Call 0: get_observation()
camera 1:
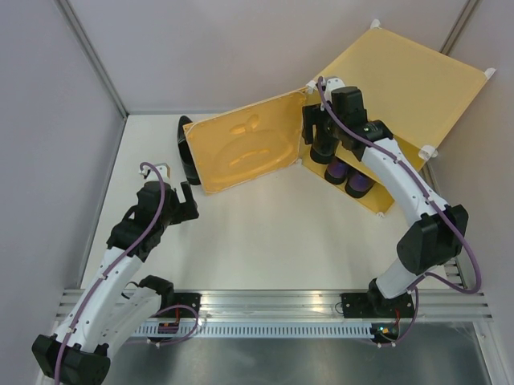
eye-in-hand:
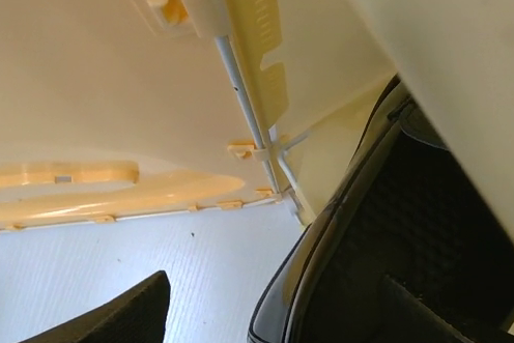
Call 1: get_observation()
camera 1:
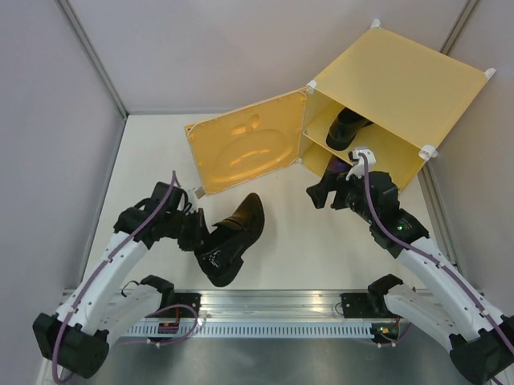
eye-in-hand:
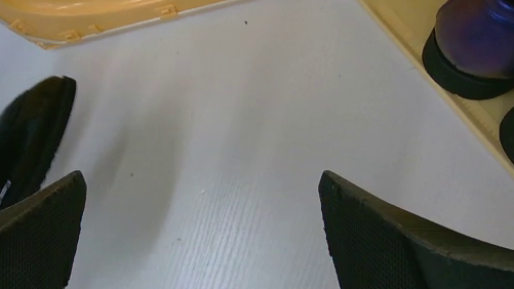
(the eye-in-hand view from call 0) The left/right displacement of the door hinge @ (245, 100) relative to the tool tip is 10 millimeters to the left.
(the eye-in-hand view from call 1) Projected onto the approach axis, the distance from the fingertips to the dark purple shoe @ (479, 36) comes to 124 millimeters.
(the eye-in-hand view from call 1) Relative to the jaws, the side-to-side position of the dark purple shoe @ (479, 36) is 177 millimeters to the right.
